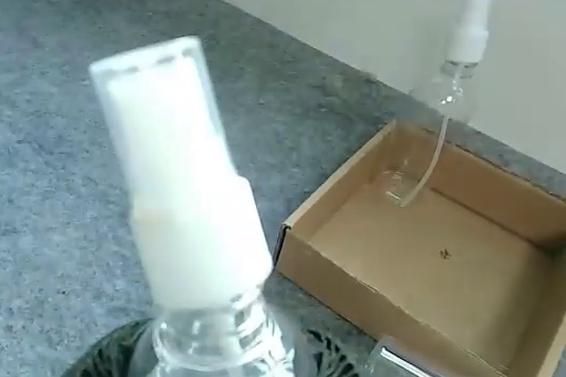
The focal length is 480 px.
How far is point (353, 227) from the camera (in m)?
0.337
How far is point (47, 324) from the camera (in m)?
0.267
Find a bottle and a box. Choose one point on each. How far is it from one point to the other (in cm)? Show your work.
Bottle: at (444, 99), depth ~ 30.3 cm
Box: at (456, 274), depth ~ 32.0 cm
Gap in the image plane ~ 11.3 cm
Depth gap = 32.0 - 30.3 = 1.7 cm
Straight-line distance = sqrt(gap in the image plane**2 + depth gap**2) = sqrt(11.3**2 + 1.7**2) = 11.4 cm
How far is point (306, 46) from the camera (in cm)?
49.9
